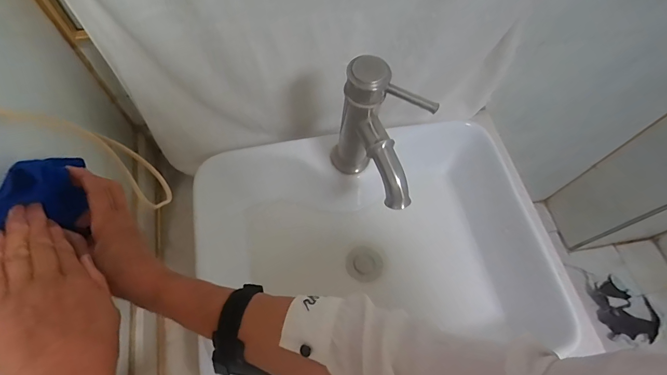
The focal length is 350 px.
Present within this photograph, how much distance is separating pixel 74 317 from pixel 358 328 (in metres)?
0.230

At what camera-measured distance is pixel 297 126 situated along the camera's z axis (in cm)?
64.5

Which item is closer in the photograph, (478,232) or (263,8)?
(263,8)

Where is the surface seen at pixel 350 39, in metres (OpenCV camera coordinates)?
(0.023, -0.204, 0.487)

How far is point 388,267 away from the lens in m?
0.582

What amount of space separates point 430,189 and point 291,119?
0.274m

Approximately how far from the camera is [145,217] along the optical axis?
580mm

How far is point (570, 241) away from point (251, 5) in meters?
1.523

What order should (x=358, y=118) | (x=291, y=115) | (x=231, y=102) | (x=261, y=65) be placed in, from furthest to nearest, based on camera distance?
(x=291, y=115) → (x=231, y=102) → (x=261, y=65) → (x=358, y=118)

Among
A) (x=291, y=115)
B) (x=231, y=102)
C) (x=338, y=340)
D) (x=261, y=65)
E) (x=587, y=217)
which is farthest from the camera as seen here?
(x=587, y=217)

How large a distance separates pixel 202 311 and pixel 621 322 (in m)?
1.501

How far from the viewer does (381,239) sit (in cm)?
59.7

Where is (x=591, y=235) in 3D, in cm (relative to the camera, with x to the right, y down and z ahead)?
(93.8, 17.7, 128.7)

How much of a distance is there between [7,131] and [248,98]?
0.299 m

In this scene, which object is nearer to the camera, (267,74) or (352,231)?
(267,74)

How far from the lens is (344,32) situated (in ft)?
1.563

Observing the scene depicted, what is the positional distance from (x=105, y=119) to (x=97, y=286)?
33.3 centimetres

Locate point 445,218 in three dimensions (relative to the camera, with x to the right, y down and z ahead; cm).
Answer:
(19.1, 5.3, 59.8)

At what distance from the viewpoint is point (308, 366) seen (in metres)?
0.306

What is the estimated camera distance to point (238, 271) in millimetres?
512

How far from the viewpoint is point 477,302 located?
0.549 meters

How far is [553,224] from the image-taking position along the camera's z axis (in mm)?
1427
